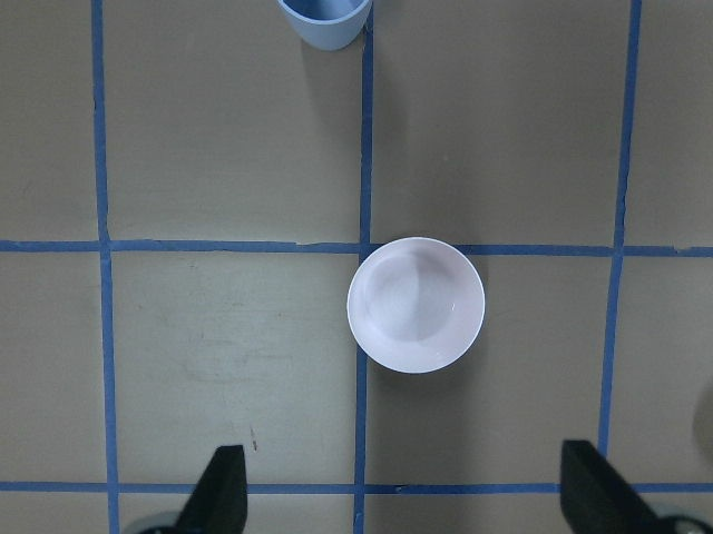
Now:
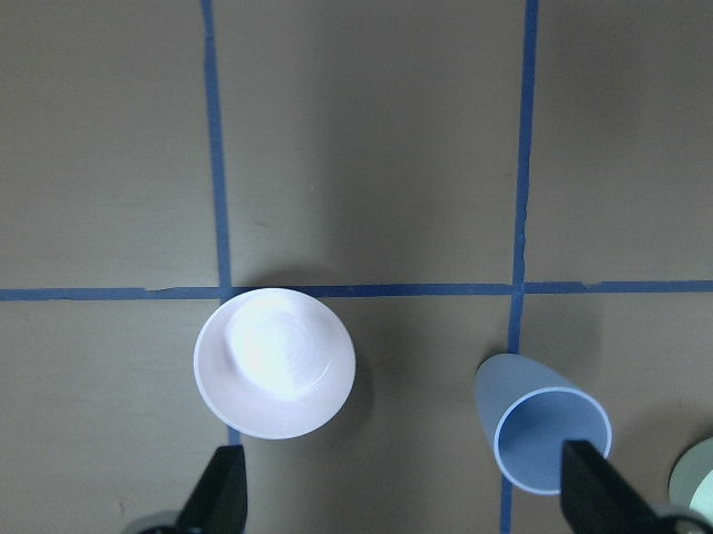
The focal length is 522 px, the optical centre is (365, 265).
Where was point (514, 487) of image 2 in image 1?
hidden
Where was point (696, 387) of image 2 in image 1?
out of view
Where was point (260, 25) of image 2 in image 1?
out of view
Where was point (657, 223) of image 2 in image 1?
out of view
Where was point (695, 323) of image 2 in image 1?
out of view
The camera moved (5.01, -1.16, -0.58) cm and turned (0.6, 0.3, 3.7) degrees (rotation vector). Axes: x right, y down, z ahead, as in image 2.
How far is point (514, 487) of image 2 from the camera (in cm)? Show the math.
Same point in image 1: hidden, so can't triangulate
Depth by eye: about 47.4 cm
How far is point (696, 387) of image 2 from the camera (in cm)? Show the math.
Same point in image 1: out of view, so can't triangulate
Depth by eye: about 46.6 cm
